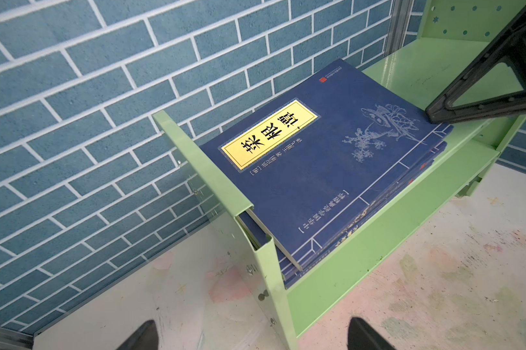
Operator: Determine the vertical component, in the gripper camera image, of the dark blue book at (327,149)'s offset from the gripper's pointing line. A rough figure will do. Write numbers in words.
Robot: four centimetres up
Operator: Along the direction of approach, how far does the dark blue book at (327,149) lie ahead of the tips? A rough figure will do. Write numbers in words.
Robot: twelve centimetres
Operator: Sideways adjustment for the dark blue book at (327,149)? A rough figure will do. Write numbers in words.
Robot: seven centimetres right
